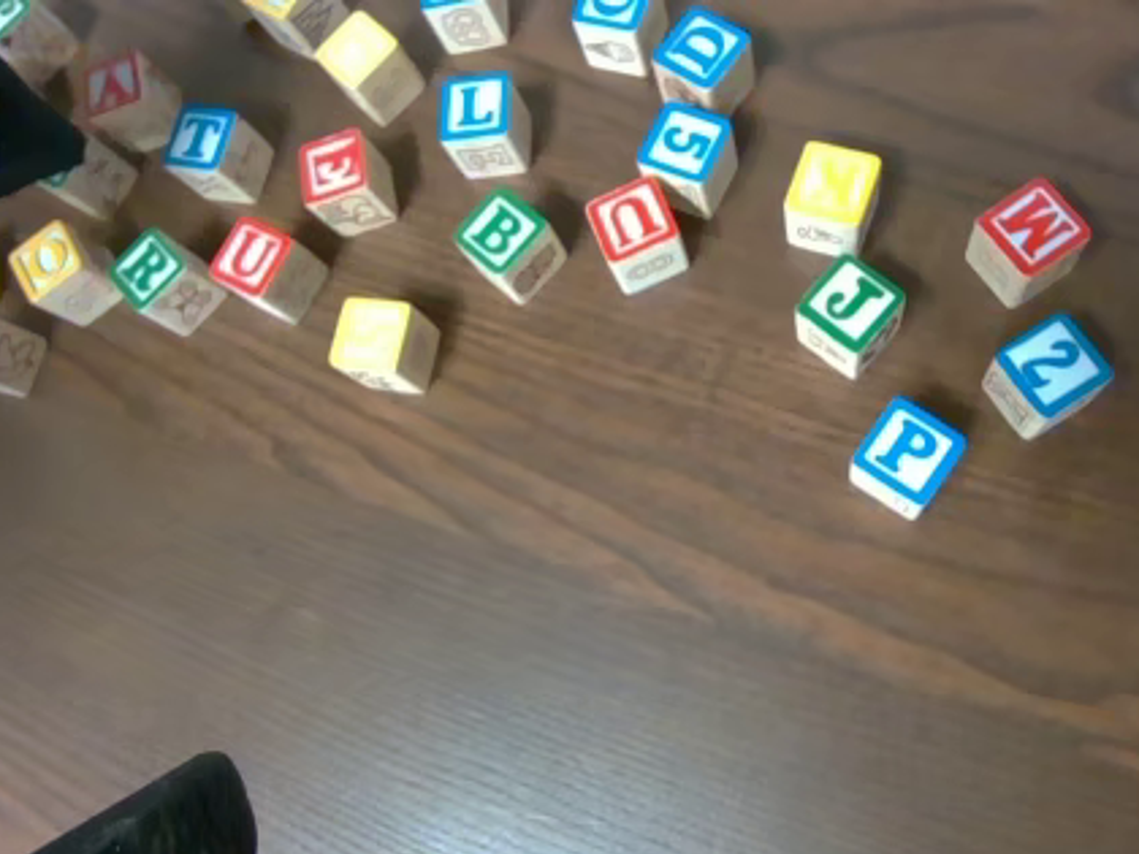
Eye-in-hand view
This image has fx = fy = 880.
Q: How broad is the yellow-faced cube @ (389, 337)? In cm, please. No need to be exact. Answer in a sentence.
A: In reality, the yellow-faced cube @ (389, 337) is 4 centimeters wide.
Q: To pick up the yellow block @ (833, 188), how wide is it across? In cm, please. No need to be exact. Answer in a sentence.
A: The yellow block @ (833, 188) measures 3 centimeters across.
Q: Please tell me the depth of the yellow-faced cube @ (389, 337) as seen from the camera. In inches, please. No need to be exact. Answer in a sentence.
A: The distance from the camera to the yellow-faced cube @ (389, 337) is 14 inches.
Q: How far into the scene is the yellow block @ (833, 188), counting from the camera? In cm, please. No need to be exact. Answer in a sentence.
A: The yellow block @ (833, 188) is at a depth of 33 centimeters.
